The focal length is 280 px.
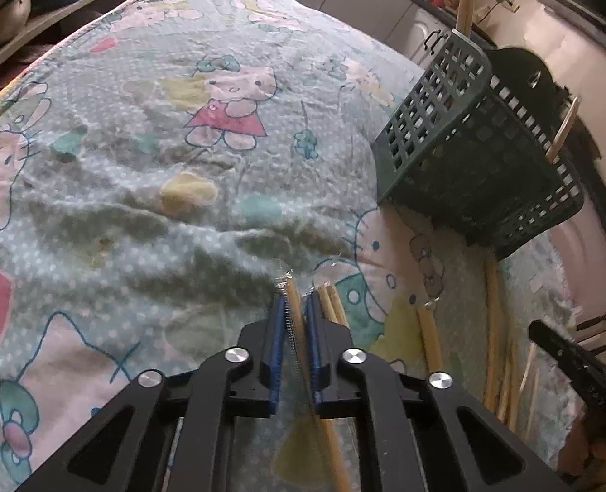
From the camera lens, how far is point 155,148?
13.1 centimetres

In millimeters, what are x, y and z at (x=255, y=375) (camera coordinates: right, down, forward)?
(-14, 38, 75)

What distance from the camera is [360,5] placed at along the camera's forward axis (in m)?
1.031

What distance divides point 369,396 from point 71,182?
0.155 meters

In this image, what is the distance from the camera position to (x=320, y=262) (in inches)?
5.71

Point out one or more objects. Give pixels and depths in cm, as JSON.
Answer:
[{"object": "cartoon-print cloth", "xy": [159, 151], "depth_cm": 13.2}, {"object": "dark green utensil basket", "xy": [476, 146], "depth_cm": 14.2}]

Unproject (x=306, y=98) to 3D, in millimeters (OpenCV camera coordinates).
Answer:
(4, -122, 209)

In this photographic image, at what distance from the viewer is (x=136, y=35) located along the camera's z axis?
168 mm

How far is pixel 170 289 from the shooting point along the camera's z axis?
0.107m

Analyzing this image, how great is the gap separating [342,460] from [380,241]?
12.8 centimetres

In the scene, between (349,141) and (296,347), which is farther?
(349,141)

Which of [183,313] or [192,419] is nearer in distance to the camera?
[192,419]

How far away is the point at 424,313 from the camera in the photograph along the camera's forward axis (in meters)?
0.160

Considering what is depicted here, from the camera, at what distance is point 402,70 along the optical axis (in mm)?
379

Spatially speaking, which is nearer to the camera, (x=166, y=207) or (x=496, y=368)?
(x=166, y=207)

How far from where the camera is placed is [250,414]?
0.067 meters

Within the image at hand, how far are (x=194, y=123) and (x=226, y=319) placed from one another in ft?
0.385

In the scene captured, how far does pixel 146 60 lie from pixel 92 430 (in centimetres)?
23.6
